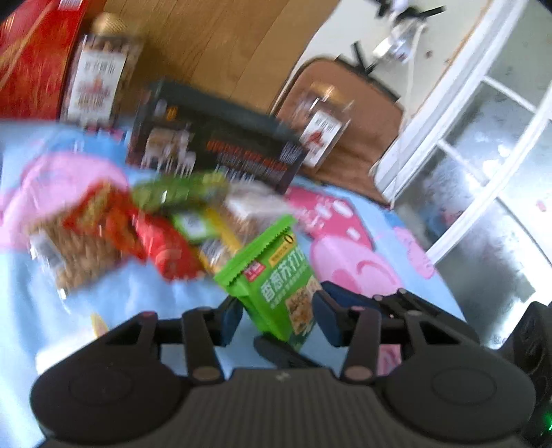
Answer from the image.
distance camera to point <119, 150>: 0.24 m
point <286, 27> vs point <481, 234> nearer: Point <286, 27>
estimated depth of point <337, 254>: 0.31 m
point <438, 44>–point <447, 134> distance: 0.27 m
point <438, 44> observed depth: 0.45 m
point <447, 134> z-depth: 0.59 m
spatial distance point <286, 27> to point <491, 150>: 0.57 m
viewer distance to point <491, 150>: 0.47 m
